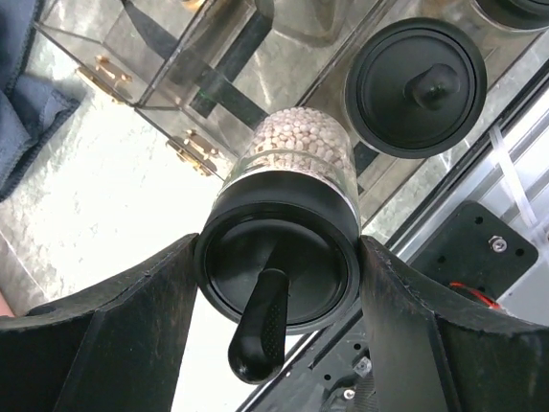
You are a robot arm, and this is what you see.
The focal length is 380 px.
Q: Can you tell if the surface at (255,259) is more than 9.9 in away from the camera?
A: no
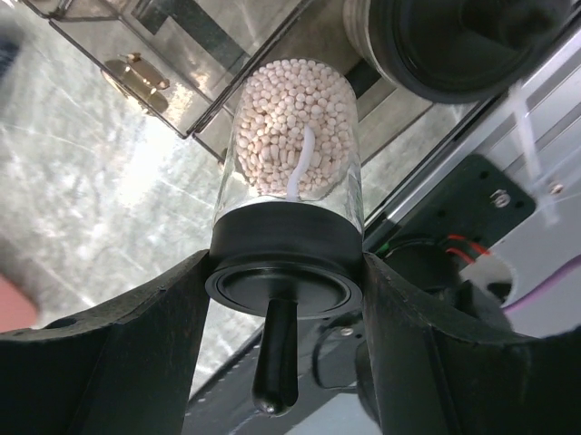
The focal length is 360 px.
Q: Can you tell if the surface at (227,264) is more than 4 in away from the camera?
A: yes
